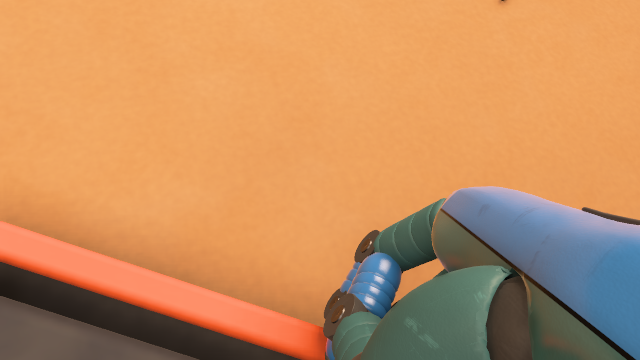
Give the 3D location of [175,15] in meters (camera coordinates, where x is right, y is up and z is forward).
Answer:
(-0.094, 0.107, 0.273)

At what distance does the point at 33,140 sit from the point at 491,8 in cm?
33.3

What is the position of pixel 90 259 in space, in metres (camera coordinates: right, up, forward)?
(-0.087, -0.030, 0.159)

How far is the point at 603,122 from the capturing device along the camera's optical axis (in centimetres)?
31.0

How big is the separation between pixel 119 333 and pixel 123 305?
0.011m

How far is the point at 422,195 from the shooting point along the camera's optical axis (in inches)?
9.99

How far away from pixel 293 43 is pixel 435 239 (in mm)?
203

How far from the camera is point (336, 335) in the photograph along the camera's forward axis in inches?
5.26

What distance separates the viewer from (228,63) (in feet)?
0.872

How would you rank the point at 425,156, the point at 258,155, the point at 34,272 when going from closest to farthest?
the point at 34,272
the point at 258,155
the point at 425,156

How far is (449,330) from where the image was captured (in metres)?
0.081

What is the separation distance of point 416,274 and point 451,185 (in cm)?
6.3

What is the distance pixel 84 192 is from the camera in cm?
21.5

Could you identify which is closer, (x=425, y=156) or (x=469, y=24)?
(x=425, y=156)

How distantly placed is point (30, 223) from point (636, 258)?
234 mm

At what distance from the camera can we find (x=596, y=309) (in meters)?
0.060

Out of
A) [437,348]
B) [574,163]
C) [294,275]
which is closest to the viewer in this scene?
[437,348]

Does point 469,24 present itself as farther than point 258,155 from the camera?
Yes

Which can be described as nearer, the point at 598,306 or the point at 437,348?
the point at 598,306

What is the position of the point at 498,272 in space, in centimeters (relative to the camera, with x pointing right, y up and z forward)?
(3.5, -1.8, 8.4)

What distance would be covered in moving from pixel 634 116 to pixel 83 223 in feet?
1.242

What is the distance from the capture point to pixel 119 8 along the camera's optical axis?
267 mm

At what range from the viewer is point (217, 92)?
25.5 centimetres
